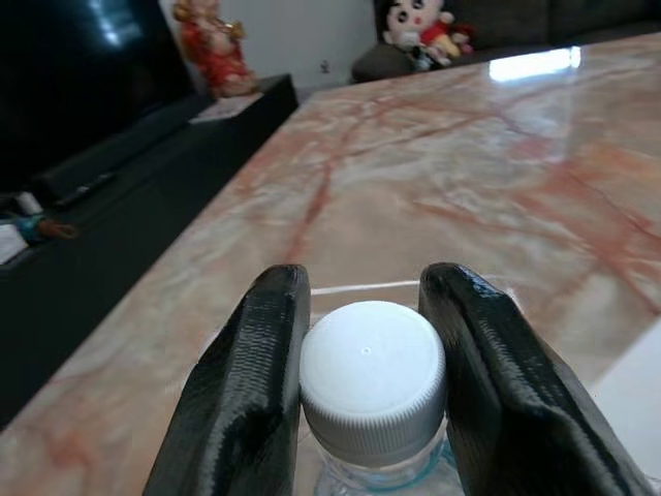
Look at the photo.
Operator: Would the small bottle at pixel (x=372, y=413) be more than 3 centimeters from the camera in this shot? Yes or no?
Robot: Yes.
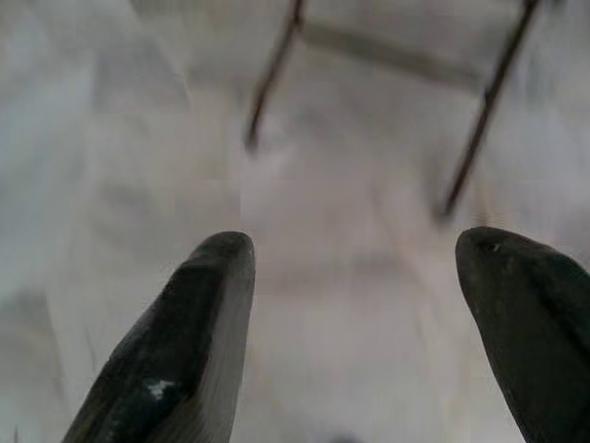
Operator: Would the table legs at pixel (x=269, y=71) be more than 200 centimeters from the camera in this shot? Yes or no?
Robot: No.
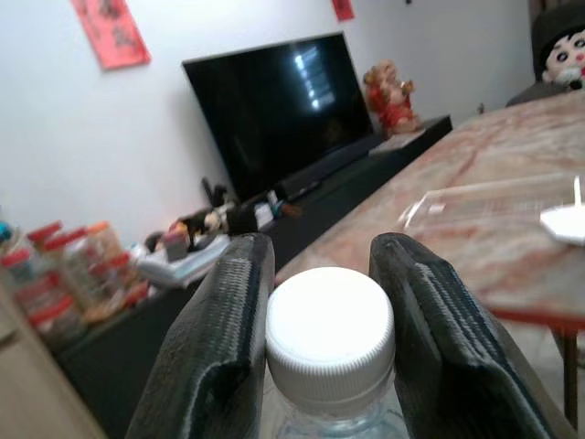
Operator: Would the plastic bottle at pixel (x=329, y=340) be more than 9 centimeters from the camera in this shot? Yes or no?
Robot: No.
